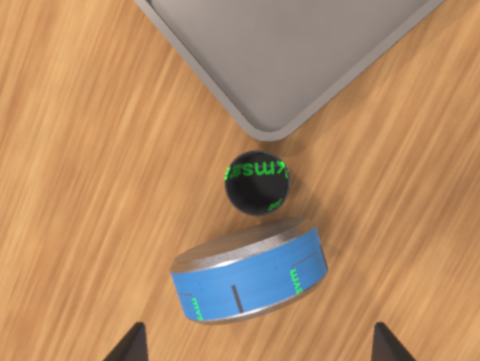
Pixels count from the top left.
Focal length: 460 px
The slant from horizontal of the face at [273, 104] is 0°.
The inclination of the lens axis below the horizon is 80°.
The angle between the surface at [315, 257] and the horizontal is 66°.
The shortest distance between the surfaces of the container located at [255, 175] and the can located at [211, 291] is 0.7 centimeters.
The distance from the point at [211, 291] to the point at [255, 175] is 9.5 centimeters.
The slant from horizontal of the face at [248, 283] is 9°.
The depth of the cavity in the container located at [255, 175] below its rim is 3.3 centimeters.
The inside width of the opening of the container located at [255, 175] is 3.5 centimeters.
